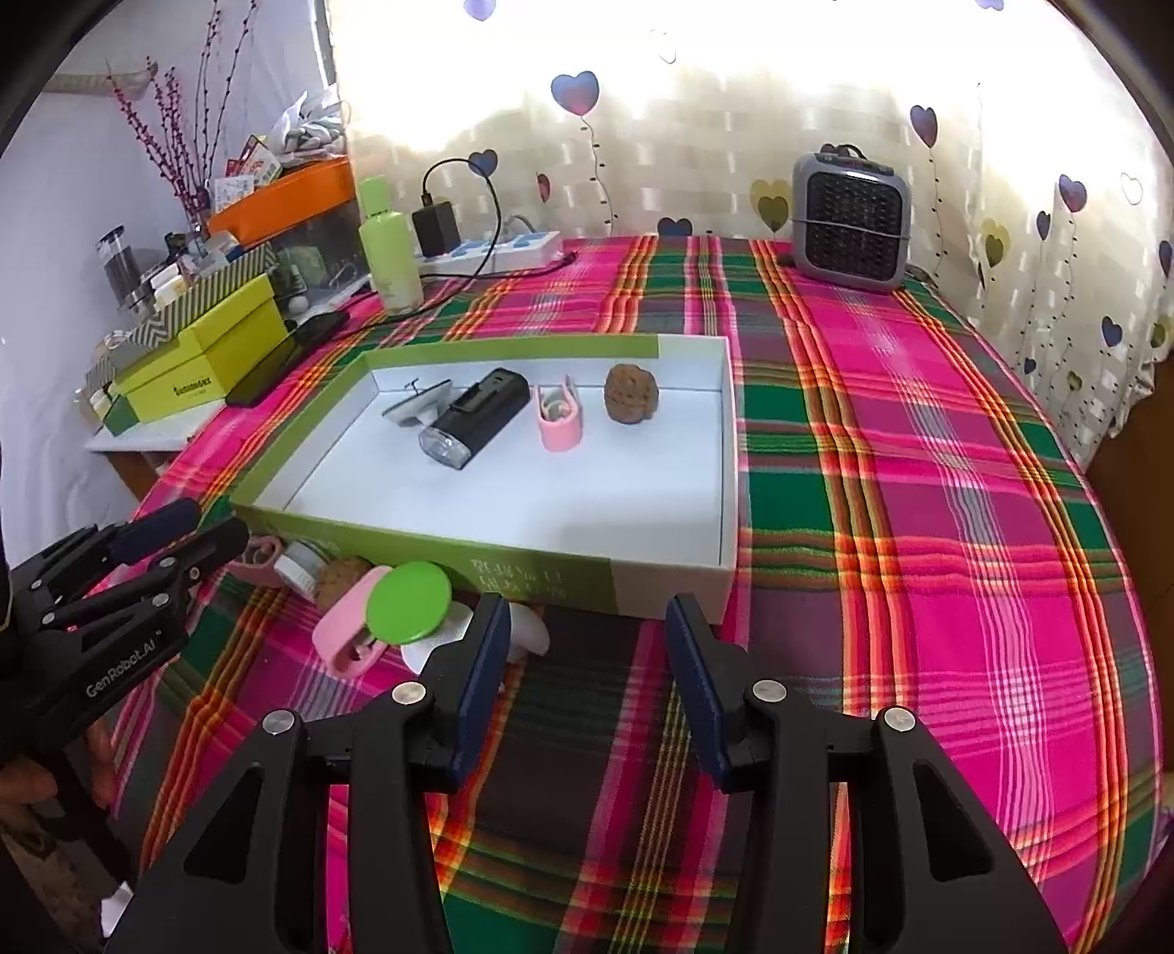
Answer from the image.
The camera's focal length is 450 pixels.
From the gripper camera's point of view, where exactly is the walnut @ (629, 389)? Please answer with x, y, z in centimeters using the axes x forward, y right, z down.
(21.8, 2.3, -5.1)
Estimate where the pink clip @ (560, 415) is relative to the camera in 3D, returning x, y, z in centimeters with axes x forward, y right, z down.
(22.9, -1.2, -4.0)
